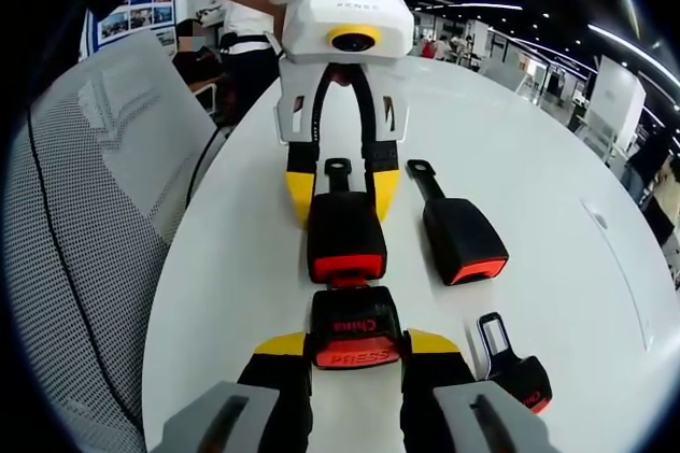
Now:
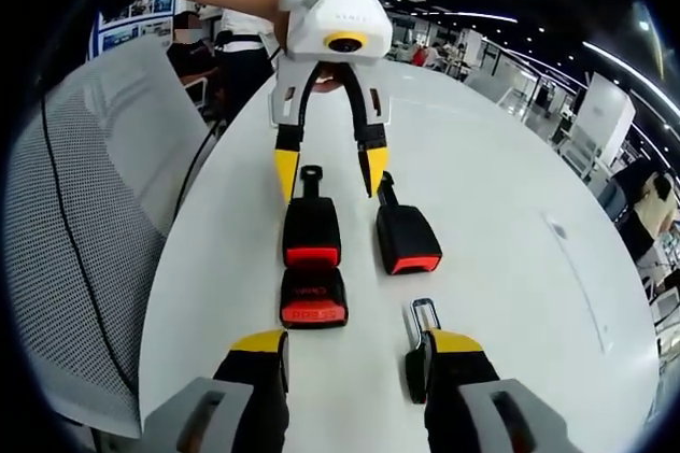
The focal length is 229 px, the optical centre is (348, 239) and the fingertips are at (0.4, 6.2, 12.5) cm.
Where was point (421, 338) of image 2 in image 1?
[491, 362]
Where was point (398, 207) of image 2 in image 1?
[448, 200]
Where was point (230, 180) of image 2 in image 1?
[241, 182]
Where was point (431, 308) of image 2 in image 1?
[500, 324]
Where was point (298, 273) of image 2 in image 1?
[333, 295]
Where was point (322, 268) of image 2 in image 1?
[363, 285]
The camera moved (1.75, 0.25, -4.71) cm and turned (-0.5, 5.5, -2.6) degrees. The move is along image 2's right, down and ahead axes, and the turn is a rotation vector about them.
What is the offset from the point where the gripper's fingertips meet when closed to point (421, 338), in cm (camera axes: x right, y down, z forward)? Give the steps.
In image 1: (491, 362)
Lens distortion: too large to triangulate
Depth ≈ 17.0 cm
Right of the camera ≈ 6.1 cm
Down from the camera ≈ 8.2 cm
From the fingertips = (right, down, depth) − fingertips = (6.1, 8.2, 17.0) − (0.4, 6.2, 12.5) = (5.7, 2.0, 4.5) cm
Between the fingers? no
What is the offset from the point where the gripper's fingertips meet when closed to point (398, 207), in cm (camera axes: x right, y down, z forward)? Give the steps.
In image 1: (448, 200)
Lens distortion: too large to triangulate
Depth ≈ 23.4 cm
Right of the camera ≈ 5.3 cm
Down from the camera ≈ -3.4 cm
From the fingertips = (right, down, depth) − fingertips = (5.3, -3.4, 23.4) − (0.4, 6.2, 12.5) = (4.9, -9.6, 10.9) cm
Between the fingers? no
